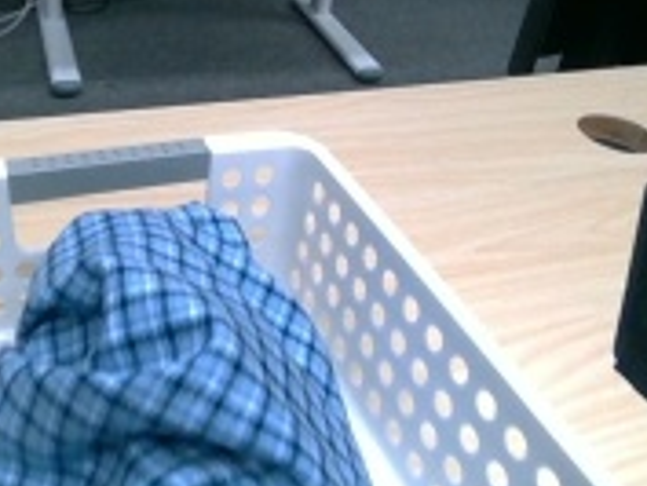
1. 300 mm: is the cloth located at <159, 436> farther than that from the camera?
Nope
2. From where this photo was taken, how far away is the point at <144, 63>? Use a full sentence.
The point at <144, 63> sits 1907 mm from the camera.
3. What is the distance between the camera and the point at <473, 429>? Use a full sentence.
Measured from the camera, the point at <473, 429> is 256 mm away.
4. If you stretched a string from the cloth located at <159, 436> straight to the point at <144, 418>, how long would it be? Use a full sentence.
The actual distance between the cloth located at <159, 436> and the point at <144, 418> is close to 8 mm.
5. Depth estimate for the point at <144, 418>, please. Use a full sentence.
The distance between the lens and the point at <144, 418> is 192 mm.
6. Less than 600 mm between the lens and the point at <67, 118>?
Yep
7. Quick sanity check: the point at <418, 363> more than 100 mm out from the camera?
Yep
